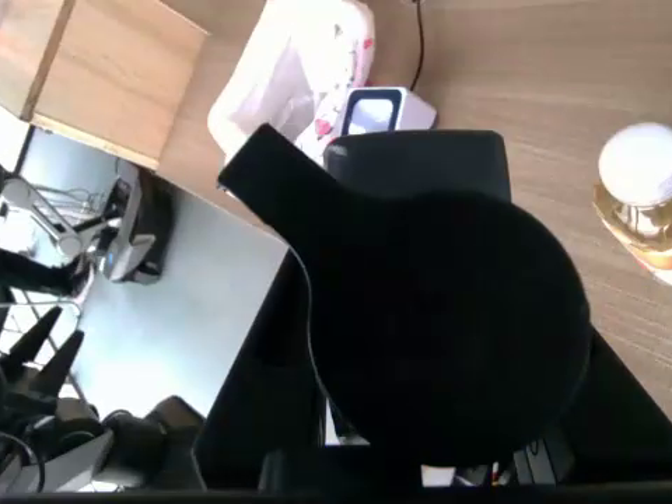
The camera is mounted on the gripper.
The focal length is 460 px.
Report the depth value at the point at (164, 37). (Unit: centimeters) It's 96.9 centimeters away.
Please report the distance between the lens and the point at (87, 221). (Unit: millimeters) Approximately 2351 millimeters.
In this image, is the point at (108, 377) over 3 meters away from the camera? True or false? false
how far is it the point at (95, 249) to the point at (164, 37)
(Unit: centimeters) Close to 173.9 centimeters.
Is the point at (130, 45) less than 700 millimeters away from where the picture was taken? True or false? false
